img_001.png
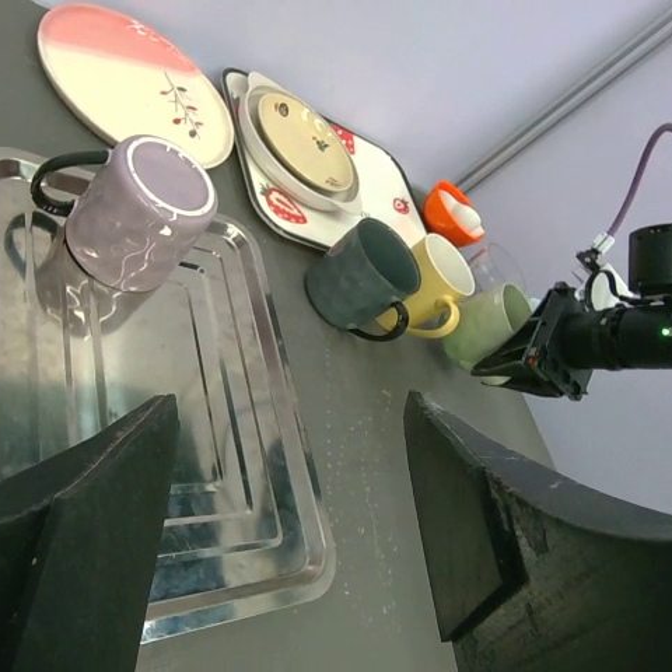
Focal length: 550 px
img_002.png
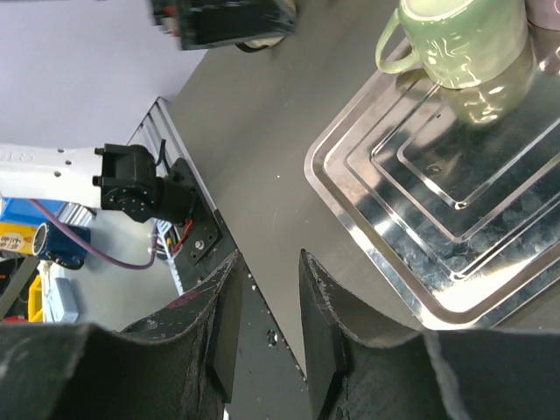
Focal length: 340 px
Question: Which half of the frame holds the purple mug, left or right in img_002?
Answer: Right.

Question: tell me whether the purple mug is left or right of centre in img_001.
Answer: Left.

